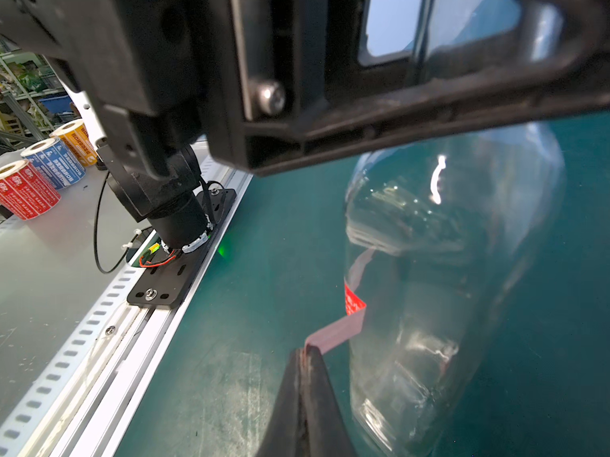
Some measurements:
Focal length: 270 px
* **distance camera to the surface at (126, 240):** 42.1 cm
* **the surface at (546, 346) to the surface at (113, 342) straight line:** 40.8 cm
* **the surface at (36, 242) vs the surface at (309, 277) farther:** the surface at (36, 242)
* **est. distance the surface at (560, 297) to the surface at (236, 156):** 30.8 cm
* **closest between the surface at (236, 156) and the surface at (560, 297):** the surface at (236, 156)
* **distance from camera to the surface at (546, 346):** 22.2 cm
